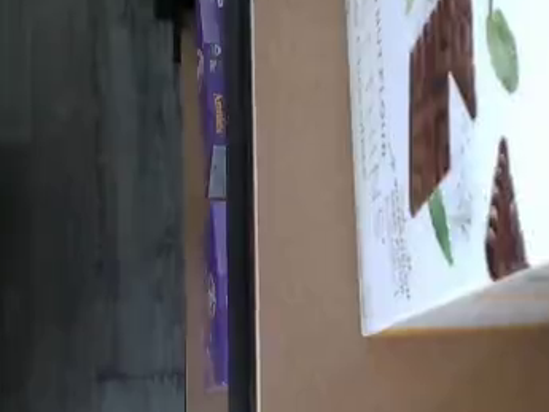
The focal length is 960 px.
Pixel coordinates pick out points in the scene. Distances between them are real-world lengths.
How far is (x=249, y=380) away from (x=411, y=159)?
0.352 ft

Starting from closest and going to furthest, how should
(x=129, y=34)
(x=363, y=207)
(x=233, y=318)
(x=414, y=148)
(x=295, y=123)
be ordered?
(x=414, y=148) < (x=363, y=207) < (x=295, y=123) < (x=233, y=318) < (x=129, y=34)

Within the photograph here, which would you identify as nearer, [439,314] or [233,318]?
[439,314]

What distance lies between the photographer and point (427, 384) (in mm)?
270

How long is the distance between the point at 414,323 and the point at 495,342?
0.161 ft

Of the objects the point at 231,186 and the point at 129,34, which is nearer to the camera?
the point at 231,186

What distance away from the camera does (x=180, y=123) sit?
1.057 metres

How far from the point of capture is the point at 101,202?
102.8 cm

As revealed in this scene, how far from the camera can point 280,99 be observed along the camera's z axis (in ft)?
0.936

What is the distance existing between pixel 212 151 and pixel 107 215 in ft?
0.897

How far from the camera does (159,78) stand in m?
1.066

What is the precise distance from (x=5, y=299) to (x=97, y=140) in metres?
0.189

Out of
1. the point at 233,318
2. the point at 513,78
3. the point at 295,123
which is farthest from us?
the point at 233,318

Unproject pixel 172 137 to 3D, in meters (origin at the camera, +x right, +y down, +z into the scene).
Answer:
(-0.109, -0.073, 1.053)

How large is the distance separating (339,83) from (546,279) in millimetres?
142

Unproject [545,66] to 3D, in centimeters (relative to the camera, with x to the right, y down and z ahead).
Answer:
(3.8, -2.0, 13.4)

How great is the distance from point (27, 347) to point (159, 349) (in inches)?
5.04

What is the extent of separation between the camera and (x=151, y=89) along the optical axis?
1.062 metres

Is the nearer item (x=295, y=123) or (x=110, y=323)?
(x=295, y=123)

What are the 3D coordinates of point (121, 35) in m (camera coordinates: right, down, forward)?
(-0.163, -0.183, 1.072)

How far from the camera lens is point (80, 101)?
105.1 cm

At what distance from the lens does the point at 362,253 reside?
0.883 feet

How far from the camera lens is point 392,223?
8.96 inches
